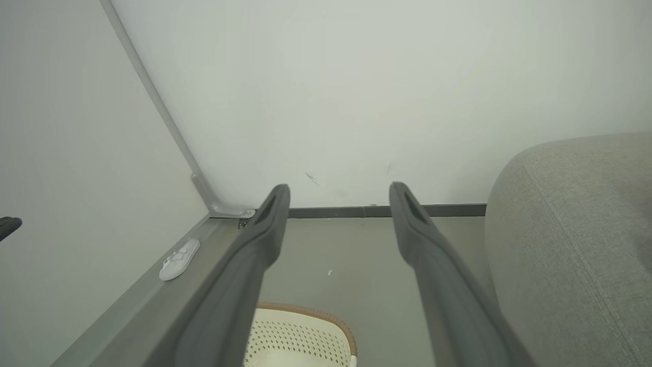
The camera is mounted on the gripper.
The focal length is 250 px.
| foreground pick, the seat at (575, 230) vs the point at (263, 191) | The seat at (575, 230) |
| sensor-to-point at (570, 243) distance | 0.246 m |
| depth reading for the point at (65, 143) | 0.565 m |
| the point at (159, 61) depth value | 0.708 m |
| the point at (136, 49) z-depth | 0.703 m |
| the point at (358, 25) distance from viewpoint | 0.526 m |
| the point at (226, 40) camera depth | 0.621 m |
